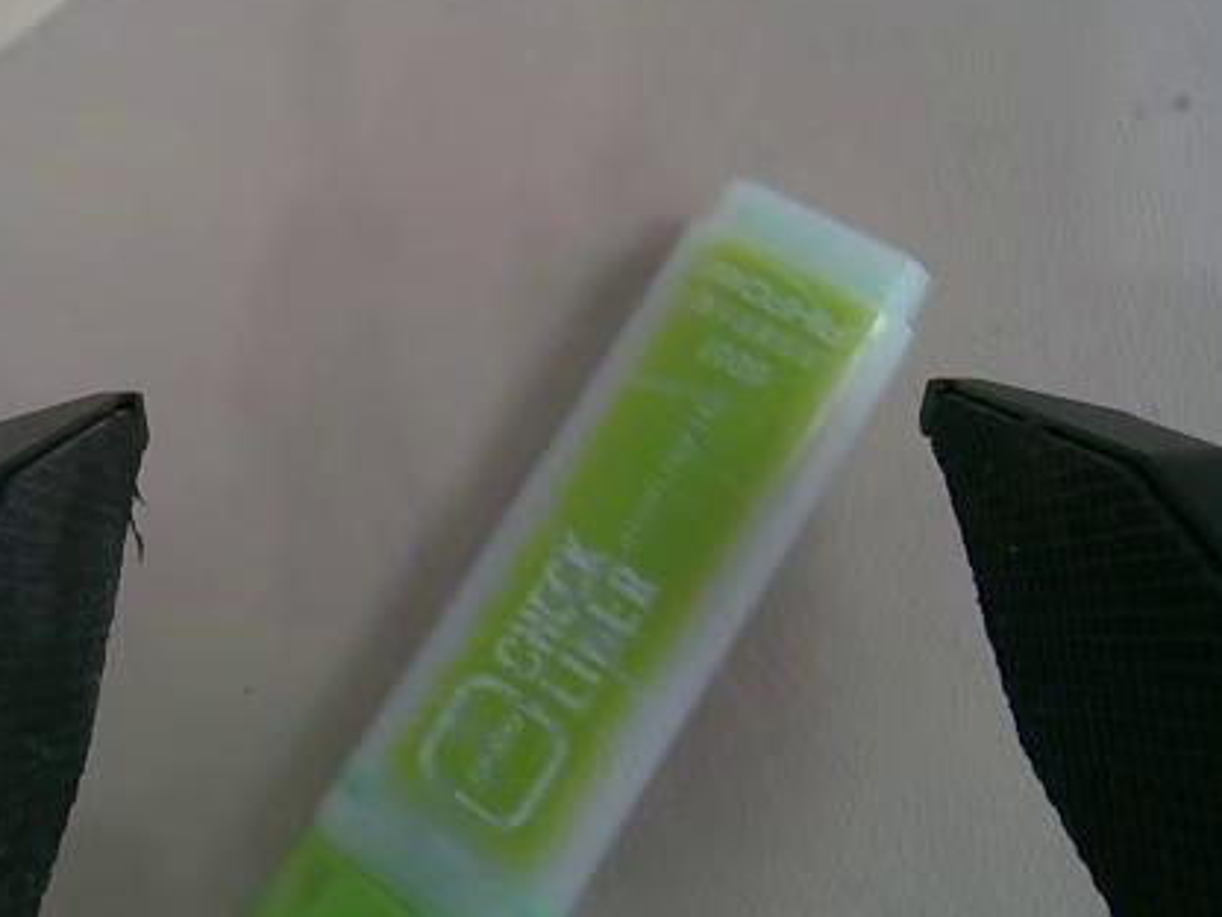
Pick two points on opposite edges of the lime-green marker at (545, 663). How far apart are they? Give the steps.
Physical span ≈ 2.5 cm
Opposite edges: (451, 603), (671, 744)
Apparent span = √((671 - 451)² + (744 - 603)²) = 261 px
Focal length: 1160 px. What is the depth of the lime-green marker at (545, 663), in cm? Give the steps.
Distance from the camera = focal length × physical span / apparent span = 1160 × 2.5 / 261 = 11.1 cm
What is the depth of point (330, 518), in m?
0.13
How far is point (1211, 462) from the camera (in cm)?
7.5
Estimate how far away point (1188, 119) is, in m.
0.13
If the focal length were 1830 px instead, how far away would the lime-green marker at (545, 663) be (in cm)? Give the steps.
Distance from the camera = focal length × physical span / apparent span = 1830 × 2.5 / 261 = 17.5 cm
